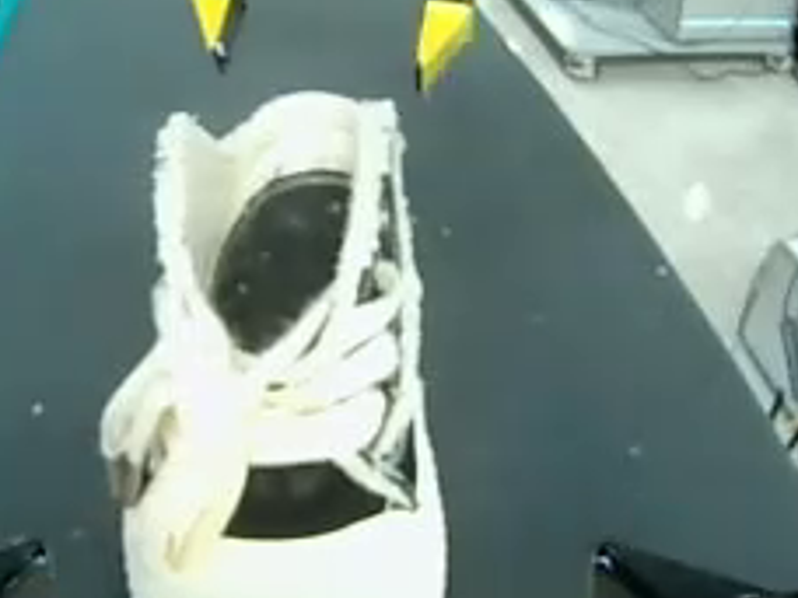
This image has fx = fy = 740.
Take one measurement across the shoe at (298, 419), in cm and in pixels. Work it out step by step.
Physical span ≈ 9.2 cm
Edge pixels: (102, 440), (422, 407)
Span in pixels = √((422 - 102)² + (440 - 407)²) = 322 px
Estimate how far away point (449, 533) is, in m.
0.23
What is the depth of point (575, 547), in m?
0.23
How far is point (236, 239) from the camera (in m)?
0.23
